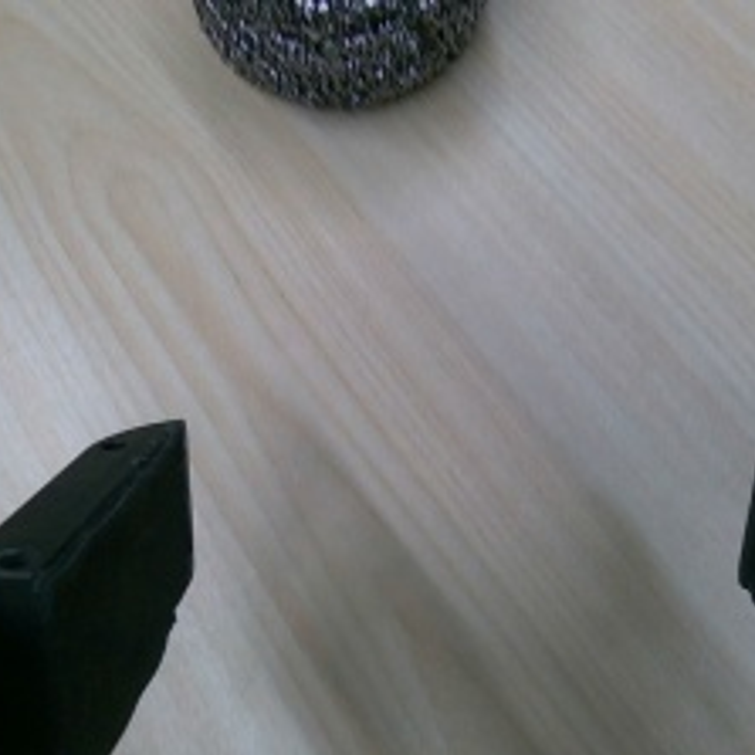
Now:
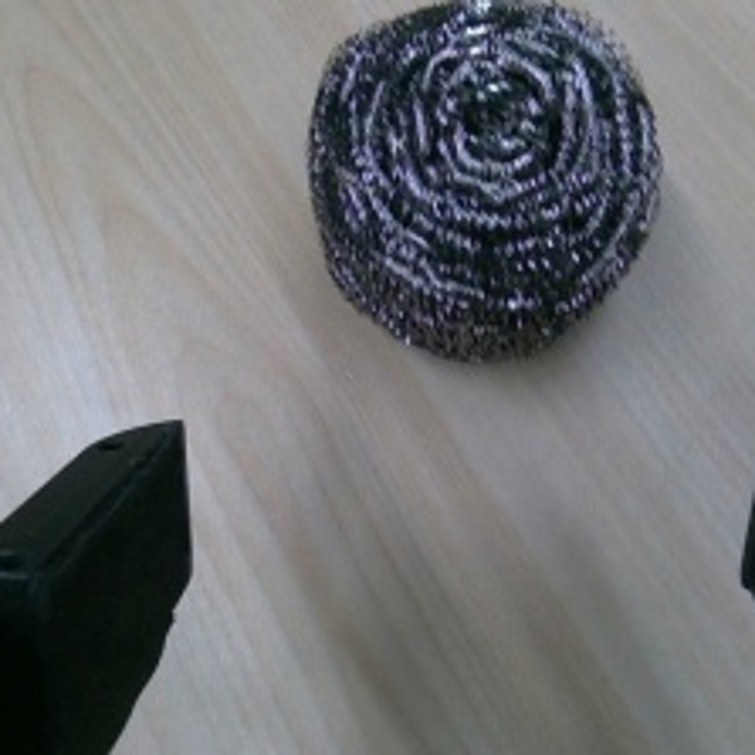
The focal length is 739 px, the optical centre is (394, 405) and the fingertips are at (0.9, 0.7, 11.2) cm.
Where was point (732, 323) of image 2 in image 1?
[608, 58]
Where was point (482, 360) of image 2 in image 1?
[363, 110]
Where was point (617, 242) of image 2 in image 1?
out of view
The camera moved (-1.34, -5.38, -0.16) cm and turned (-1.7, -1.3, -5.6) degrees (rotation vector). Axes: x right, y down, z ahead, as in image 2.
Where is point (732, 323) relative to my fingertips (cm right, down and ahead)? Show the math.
Match in image 1: (608, 58)
Lens distortion: small
Corrected for the turn = (608, 58) rotated by (1.7, 1.3, 5.6) degrees = (664, 52)
Parallax in y = 52 − 323 = -271 px
Pixels from centre = 52 − 405 = -353 px
Depth = (focal length × move down − pixels from centre × move ahead) / parallax = (739 × (-5.38) − (-353) × (-0.16)) / (-271) = (-3975.82 − 56.48) / (-271) = -4032.3 / (-271) = 14.9 cm
Right of the camera = (x − centre x) × depth / focal length = (732 − 394) × 14.9 / 739 = 6.8 cm
Down from the camera = (y − centre y) × depth / focal length = (323 − 405) × 14.9 / 739 = -1.7 cm
From the fingertips = (right, down, depth) − fingertips = (6.8, -1.7, 14.9) − (0.9, 0.7, 11.2) = (5.9, -2.4, 3.7) cm
Would the fingertips close on that exact spot? no
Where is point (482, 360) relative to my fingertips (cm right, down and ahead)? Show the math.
Match in image 1: (363, 110)
Lens distortion: small
Corrected for the turn = (363, 110) rotated by (1.7, 1.3, 5.6) degrees = (410, 84)
Parallax in y = 84 − 360 = -276 px
Pixels from centre = 84 − 405 = -321 px
Depth = (focal length × move down − pixels from centre × move ahead) / parallax = (739 × (-5.38) − (-321) × (-0.16)) / (-276) = (-3975.82 − 51.36) / (-276) = -4027.18 / (-276) = 14.6 cm
Right of the camera = (x − centre x) × depth / focal length = (482 − 394) × 14.6 / 739 = 1.7 cm
Down from the camera = (y − centre y) × depth / focal length = (360 − 405) × 14.6 / 739 = -0.9 cm
From the fingertips = (right, down, depth) − fingertips = (1.7, -0.9, 14.6) − (0.9, 0.7, 11.2) = (0.8, -1.6, 3.4) cm
Would the fingertips close on that exact spot? no
